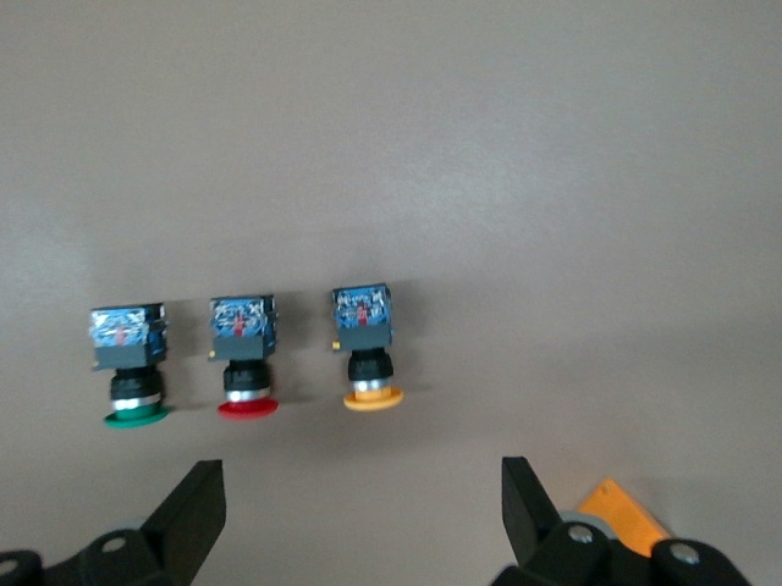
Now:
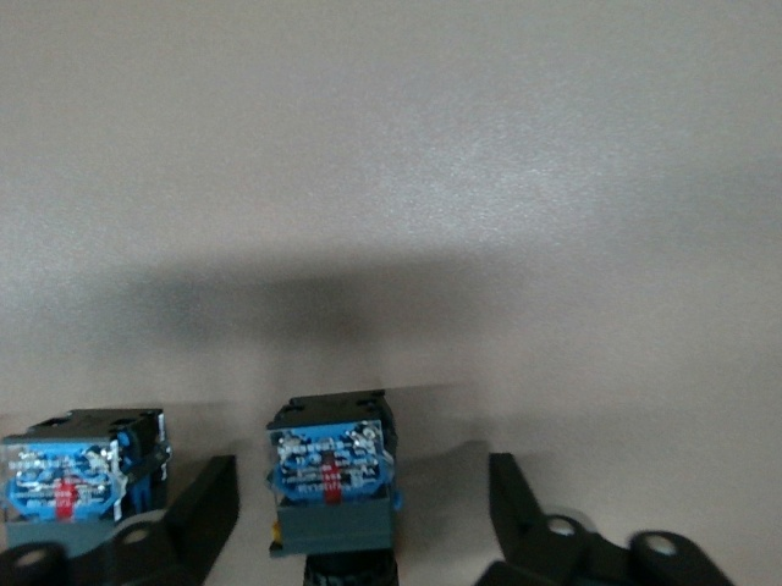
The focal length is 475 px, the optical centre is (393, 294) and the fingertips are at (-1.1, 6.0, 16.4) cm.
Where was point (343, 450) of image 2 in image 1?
[368, 300]
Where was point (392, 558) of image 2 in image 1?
[390, 359]
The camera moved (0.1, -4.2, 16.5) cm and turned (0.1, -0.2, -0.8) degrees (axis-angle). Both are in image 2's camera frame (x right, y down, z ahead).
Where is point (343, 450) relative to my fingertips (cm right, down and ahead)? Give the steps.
Match in image 1: (368, 300)
Lens distortion: small
With the camera's turn undone = (368, 300) rotated by (-0.1, 0.2, 0.8) degrees = (370, 300)
Disparity in y = 300 − 450 = -150 px
Pixels from centre = 300 − 294 = 6 px
Depth = (focal length × move down − pixels from centre × move ahead) ÷ disparity = (475 × (-4.2) − 6 × 16.5) ÷ (-150) = (-1995 − 99) ÷ (-150) = -2094 ÷ (-150) = 14.0 cm
Right of the camera = (x − centre x) × depth ÷ focal length = (343 − 393) × 14.0 ÷ 475 = -1.5 cm
Down from the camera = (y − centre y) × depth ÷ focal length = (450 − 294) × 14.0 ÷ 475 = 4.6 cm
Offset = (right, down, depth) − fingertips = (-1.5, 4.6, 14.0) − (-1.1, 6.0, 16.4) = (-0.4, -1.4, -2.4) cm
Between the fingers? maybe
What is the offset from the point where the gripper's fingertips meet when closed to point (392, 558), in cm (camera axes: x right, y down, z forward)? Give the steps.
Match in image 1: (390, 359)
Lens distortion: small
With the camera's turn undone = (390, 359) rotated by (-0.1, 0.2, 0.8) degrees = (391, 360)
Disparity in y = 360 − 558 = -198 px
Pixels from centre = 360 − 294 = 66 px
Depth = (focal length × move down − pixels from centre × move ahead) ÷ disparity = (475 × (-4.2) − 66 × 16.5) ÷ (-198) = (-1995 − 1089) ÷ (-198) = -3084 ÷ (-198) = 15.6 cm
Right of the camera = (x − centre x) × depth ÷ focal length = (392 − 393) × 15.6 ÷ 475 = 0.0 cm
Down from the camera = (y − centre y) × depth ÷ focal length = (558 − 294) × 15.6 ÷ 475 = 8.7 cm
Offset = (right, down, depth) − fingertips = (0.0, 8.7, 15.6) − (-1.1, 6.0, 16.4) = (1.1, 2.7, -0.8) cm
Between the fingers? no
